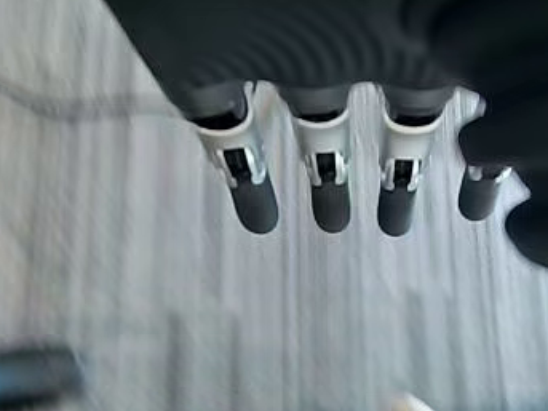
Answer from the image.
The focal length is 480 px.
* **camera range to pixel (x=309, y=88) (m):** 0.096
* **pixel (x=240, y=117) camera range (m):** 0.134
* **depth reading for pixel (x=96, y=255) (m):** 0.610
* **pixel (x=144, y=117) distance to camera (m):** 0.679
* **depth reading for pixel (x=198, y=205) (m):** 0.664
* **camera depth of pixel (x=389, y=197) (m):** 0.173
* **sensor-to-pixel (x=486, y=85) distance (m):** 0.064
